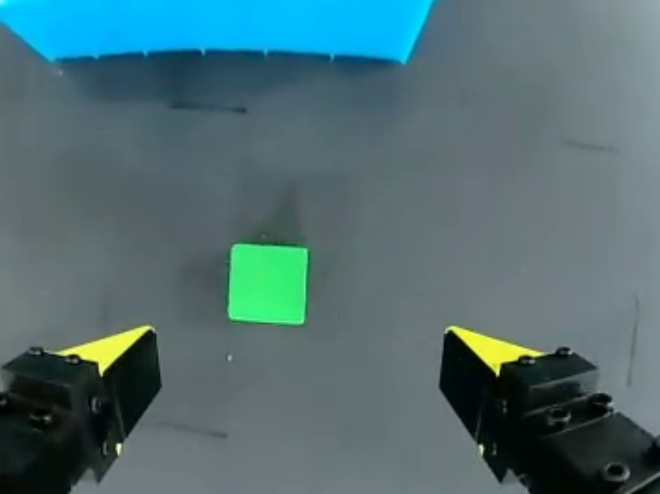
1. Teleop here, how wide is the green cube @ (x=267, y=282) so I can set the jaws in metres? Leave out the unit.
0.029
